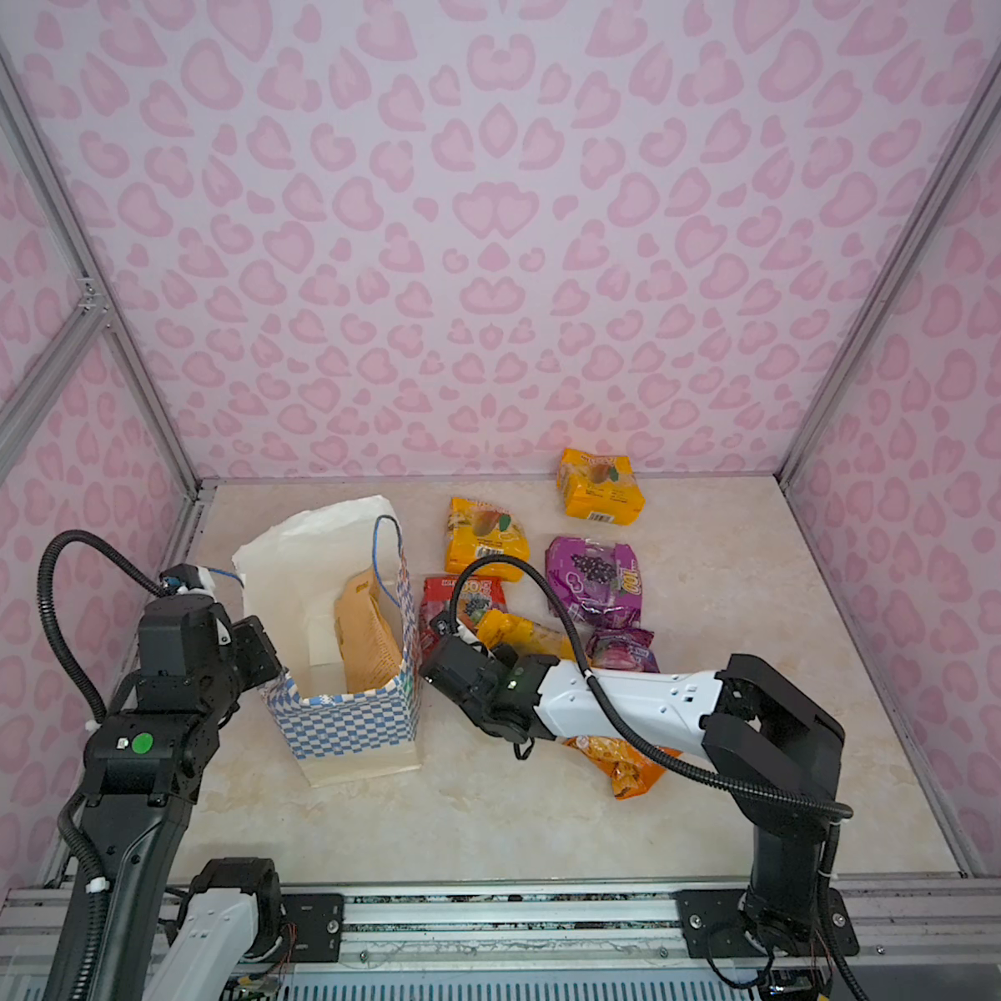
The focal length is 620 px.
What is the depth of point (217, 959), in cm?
56.3
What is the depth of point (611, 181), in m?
0.860
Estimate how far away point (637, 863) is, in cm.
80.2
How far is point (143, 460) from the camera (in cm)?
110.9
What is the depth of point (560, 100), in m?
0.792
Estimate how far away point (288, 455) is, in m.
1.218
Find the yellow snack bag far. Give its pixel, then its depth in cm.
(592, 485), 110.9 cm
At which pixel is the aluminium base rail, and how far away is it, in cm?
(643, 940), 74.5 cm
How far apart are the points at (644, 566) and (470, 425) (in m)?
0.408
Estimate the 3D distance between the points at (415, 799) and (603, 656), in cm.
34.5
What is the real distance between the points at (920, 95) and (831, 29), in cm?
15.2
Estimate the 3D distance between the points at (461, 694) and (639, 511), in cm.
58.9
